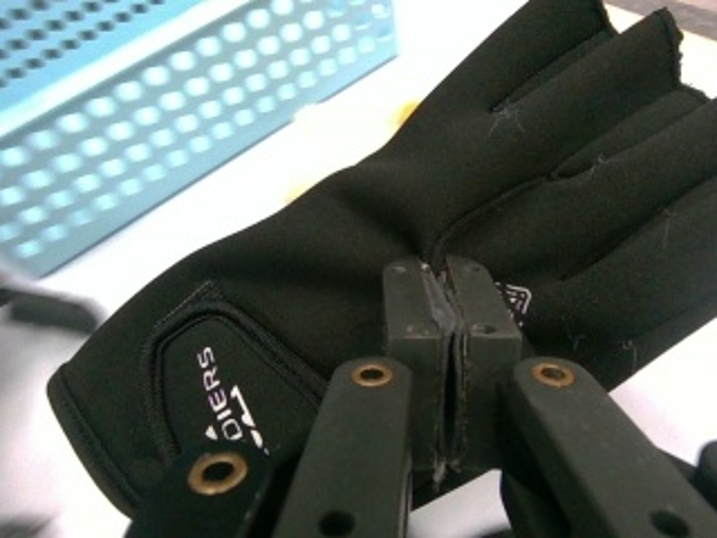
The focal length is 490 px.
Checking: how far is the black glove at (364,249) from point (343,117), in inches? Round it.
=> 6 in
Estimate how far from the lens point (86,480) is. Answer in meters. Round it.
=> 0.21 m
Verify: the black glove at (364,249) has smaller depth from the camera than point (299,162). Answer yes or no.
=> Yes
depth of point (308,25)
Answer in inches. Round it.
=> 11 in
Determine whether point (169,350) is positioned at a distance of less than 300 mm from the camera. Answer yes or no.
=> Yes
